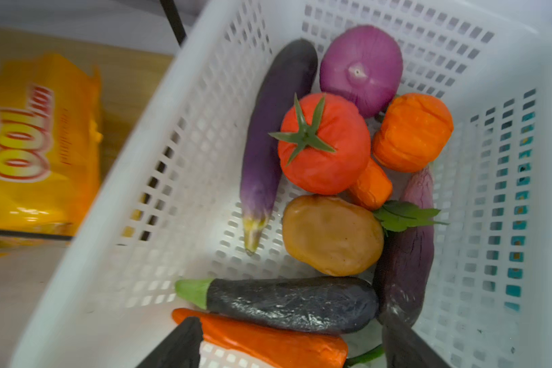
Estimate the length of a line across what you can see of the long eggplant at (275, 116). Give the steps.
Real size: about 17.7 cm
Edges: (242, 220), (301, 39)
Size in pixels = sqrt((301 - 242)^2 + (220 - 39)^2) = 190 px
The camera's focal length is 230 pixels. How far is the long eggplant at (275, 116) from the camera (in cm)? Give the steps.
Distance from the camera = focal length * real size / size in pixels = 230 * 17.7 / 190 = 21.4 cm
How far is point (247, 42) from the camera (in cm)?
19.7
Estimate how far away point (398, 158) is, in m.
0.206
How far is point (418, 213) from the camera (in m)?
0.193
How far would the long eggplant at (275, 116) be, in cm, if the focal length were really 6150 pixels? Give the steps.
Distance from the camera = focal length * real size / size in pixels = 6150 * 17.7 / 190 = 572.9 cm
